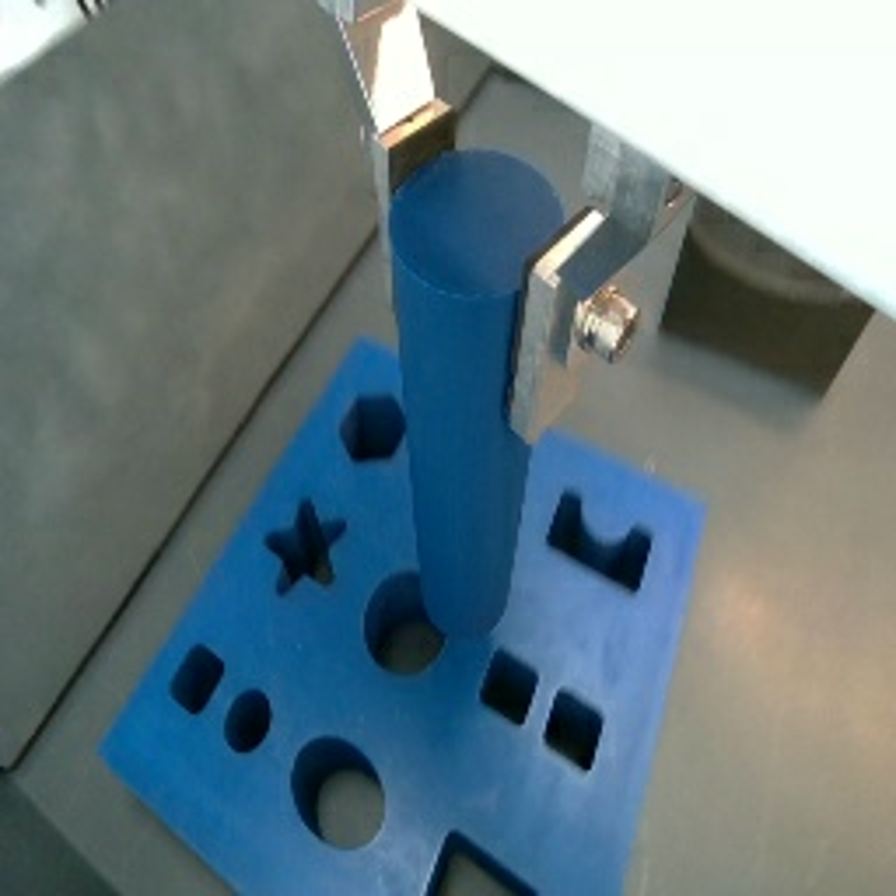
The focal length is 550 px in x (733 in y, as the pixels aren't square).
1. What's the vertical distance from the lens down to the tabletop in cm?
The camera is 31.0 cm above the tabletop.
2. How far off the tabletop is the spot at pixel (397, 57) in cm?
Measured up from the tabletop, the spot at pixel (397, 57) is at 24.7 cm.
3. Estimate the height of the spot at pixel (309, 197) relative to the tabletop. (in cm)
The spot at pixel (309, 197) is 4.7 cm above the tabletop.
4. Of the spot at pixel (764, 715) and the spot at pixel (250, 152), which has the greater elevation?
The one that's higher is the spot at pixel (250, 152).
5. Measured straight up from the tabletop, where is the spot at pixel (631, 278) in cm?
The spot at pixel (631, 278) is 0.0 cm above the tabletop.
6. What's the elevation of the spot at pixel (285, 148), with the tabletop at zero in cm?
The spot at pixel (285, 148) is 7.2 cm above the tabletop.
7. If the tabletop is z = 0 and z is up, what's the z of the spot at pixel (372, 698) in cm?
Relative to the tabletop, the height of the spot at pixel (372, 698) is 4.9 cm.
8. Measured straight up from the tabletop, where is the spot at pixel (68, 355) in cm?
The spot at pixel (68, 355) is 8.2 cm above the tabletop.
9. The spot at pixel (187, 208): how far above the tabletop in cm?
Relative to the tabletop, the height of the spot at pixel (187, 208) is 8.6 cm.
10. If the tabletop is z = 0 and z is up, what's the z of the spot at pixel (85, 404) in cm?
The spot at pixel (85, 404) is 6.5 cm above the tabletop.
